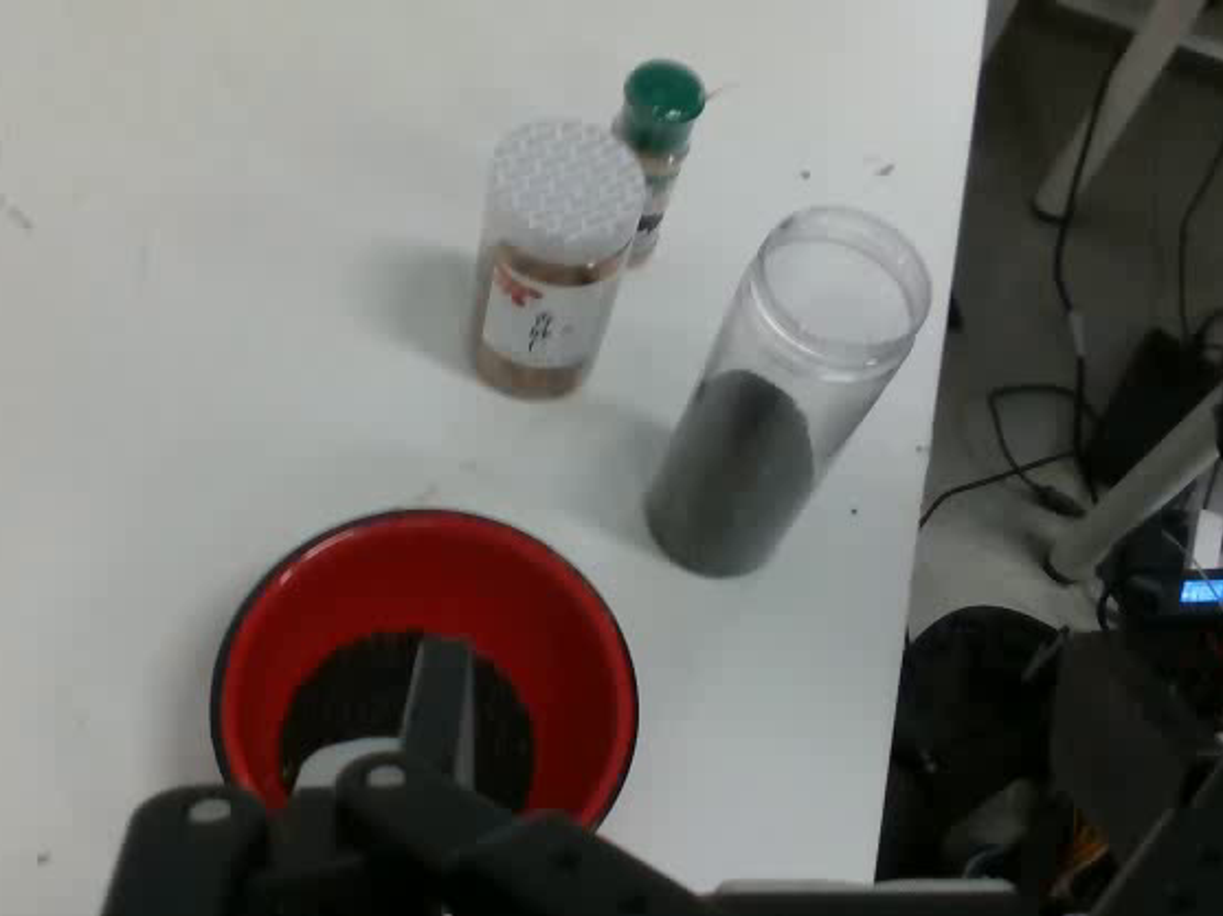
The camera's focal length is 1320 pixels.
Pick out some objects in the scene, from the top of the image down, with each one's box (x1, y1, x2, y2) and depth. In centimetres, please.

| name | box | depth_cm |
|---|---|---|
| green-capped bottle | [613, 59, 707, 266] | 58.4 |
| spice jar with white lid | [472, 121, 646, 398] | 52.9 |
| clear plastic jar | [646, 209, 931, 576] | 45.4 |
| black powder | [646, 369, 815, 576] | 51.9 |
| red bowl | [211, 510, 637, 826] | 53.6 |
| black powder | [281, 630, 534, 813] | 53.2 |

